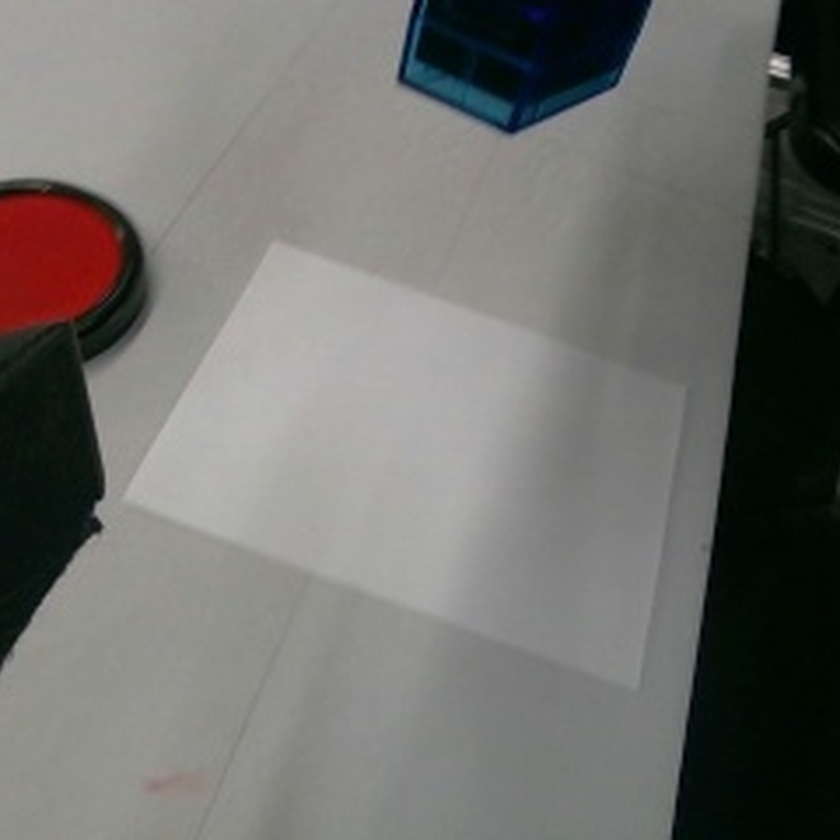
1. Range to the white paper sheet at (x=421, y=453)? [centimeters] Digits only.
23.0
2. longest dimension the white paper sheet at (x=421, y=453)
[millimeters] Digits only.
150
